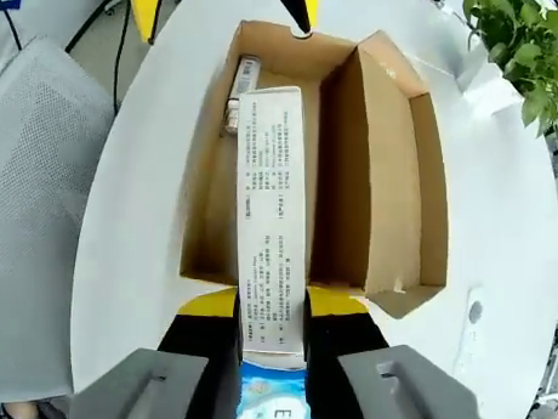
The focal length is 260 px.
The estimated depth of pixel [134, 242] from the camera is 26 centimeters.
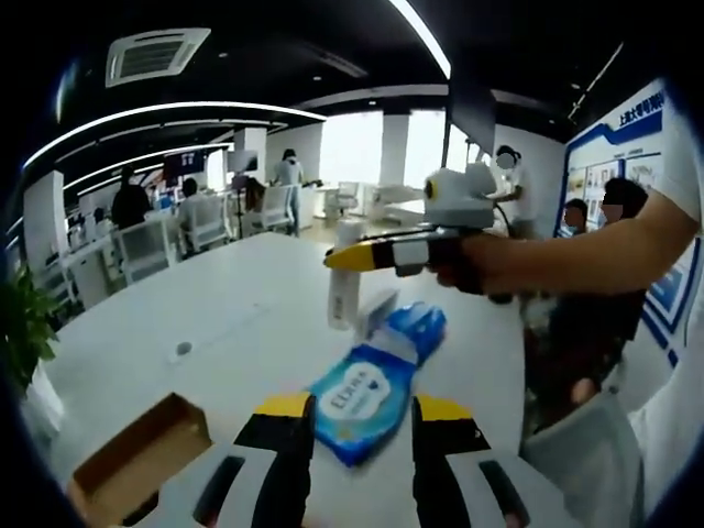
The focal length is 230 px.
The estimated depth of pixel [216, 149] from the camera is 476 centimeters.
